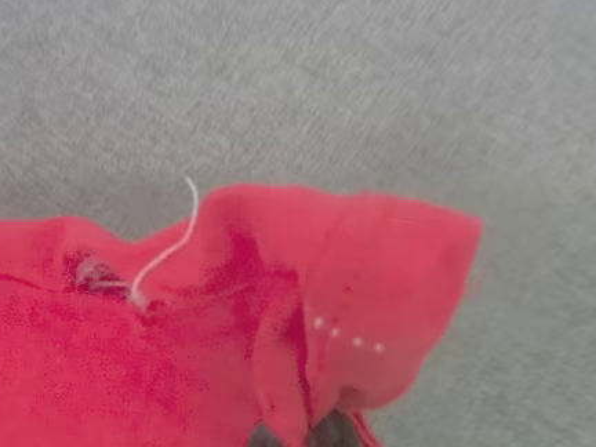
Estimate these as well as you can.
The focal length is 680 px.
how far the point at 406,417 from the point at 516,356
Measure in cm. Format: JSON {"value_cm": 3.4}
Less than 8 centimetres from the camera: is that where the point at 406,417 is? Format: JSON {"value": false}
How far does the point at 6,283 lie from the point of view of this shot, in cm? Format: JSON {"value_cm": 16.6}
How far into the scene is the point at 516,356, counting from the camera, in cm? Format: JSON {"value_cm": 18.3}
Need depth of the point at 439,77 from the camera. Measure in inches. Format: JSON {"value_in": 7.9}
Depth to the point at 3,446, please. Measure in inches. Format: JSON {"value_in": 6.2}
